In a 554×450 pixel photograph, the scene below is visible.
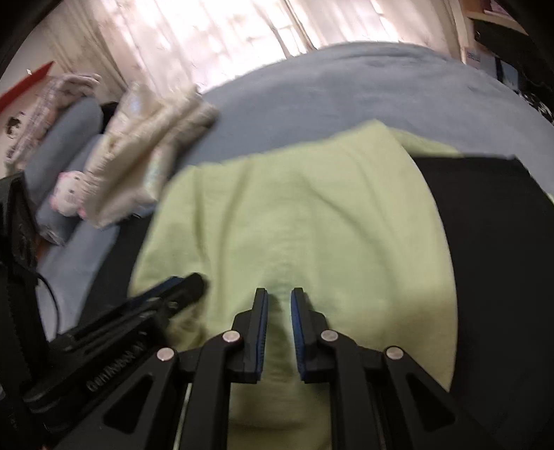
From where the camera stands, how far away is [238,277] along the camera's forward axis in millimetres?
139

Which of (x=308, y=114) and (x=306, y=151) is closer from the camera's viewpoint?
(x=306, y=151)

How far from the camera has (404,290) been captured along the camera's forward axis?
0.298ft

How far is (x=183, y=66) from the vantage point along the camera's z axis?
83.3cm

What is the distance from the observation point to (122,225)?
0.294 m

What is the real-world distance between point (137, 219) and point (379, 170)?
12.45 inches

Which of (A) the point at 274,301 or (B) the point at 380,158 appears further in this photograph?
(B) the point at 380,158

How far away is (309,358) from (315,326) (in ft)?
0.055

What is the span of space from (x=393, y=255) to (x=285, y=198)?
0.088m

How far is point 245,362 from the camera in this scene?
64mm

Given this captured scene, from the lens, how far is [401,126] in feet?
0.652

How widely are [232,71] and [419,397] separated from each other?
4.041 ft

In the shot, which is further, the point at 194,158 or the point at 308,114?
the point at 194,158

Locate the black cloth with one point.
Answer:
(499,260)

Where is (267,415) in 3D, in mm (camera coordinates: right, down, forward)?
(-5, 97, 78)

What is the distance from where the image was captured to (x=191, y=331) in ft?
0.409

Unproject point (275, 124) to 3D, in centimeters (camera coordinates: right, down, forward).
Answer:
(-0.2, -15.3, 30.3)

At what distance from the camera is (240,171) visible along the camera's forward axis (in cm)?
19.8
